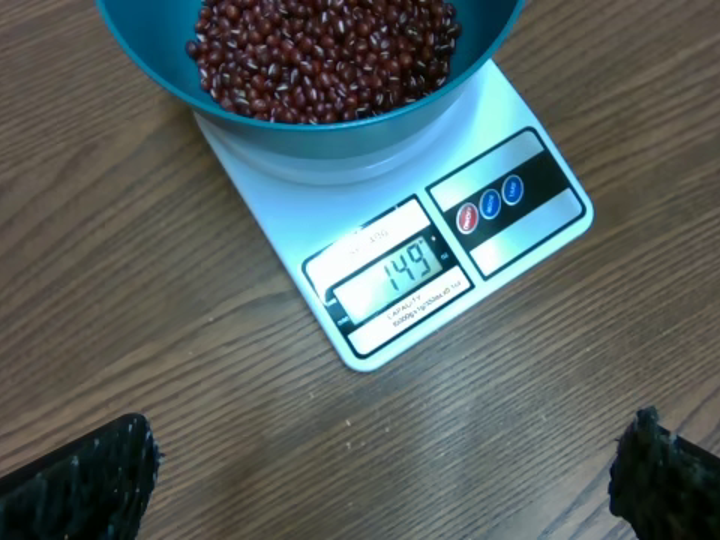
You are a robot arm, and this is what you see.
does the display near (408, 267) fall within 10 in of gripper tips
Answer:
yes
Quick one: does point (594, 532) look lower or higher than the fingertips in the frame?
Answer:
lower
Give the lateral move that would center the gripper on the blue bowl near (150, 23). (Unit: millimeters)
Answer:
left by 102 mm
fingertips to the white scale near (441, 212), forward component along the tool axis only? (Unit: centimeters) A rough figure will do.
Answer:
~16 cm
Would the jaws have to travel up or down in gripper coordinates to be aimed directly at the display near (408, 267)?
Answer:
down
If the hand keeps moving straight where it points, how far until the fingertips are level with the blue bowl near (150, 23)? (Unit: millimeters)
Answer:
~155 mm
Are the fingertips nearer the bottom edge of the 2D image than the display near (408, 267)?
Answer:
yes
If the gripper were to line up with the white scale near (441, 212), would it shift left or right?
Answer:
right
